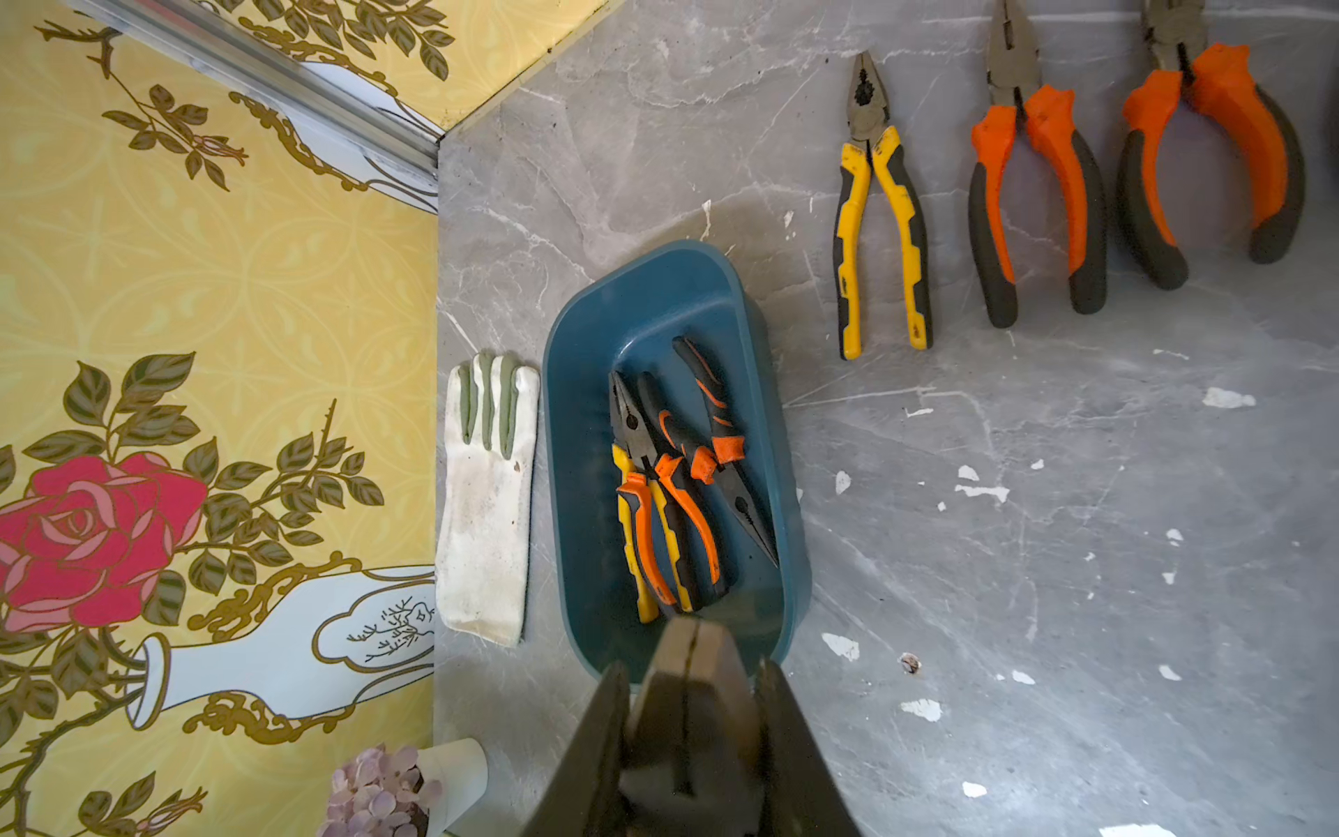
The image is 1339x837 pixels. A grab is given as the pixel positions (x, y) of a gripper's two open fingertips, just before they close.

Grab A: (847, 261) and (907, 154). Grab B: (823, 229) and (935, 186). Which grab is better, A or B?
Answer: B

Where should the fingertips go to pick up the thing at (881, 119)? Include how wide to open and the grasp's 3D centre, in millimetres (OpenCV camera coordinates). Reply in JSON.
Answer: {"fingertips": [[825, 220], [941, 186]], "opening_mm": 65, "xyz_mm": [118, -122, 284]}

